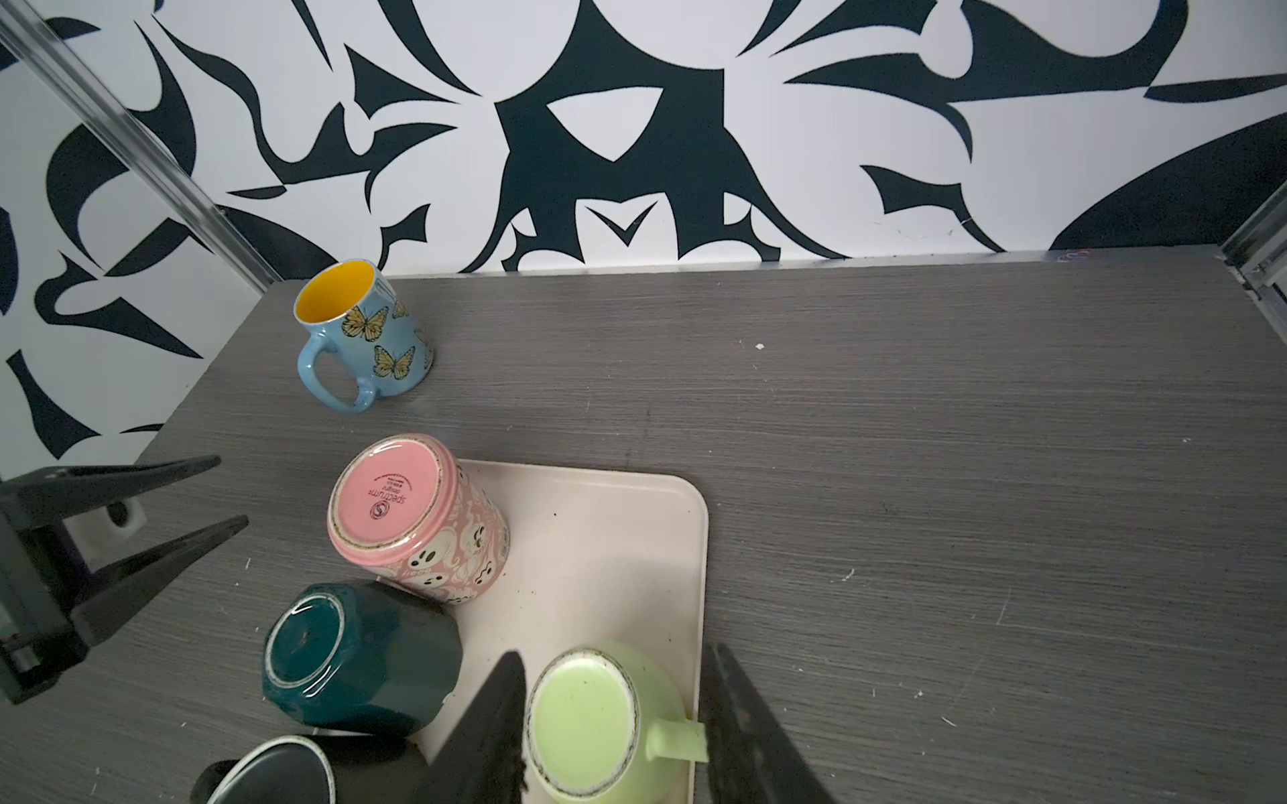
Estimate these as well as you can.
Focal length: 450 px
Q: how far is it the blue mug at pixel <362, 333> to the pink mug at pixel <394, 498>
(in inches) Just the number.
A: 8.2
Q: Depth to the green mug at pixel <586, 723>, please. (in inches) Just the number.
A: 8.5
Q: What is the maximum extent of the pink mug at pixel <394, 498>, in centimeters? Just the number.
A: 13.5
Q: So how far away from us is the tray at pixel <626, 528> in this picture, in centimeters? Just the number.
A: 37.2
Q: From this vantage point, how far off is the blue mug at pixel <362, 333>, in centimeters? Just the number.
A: 43.4
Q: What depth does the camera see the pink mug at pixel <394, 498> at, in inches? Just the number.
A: 11.7
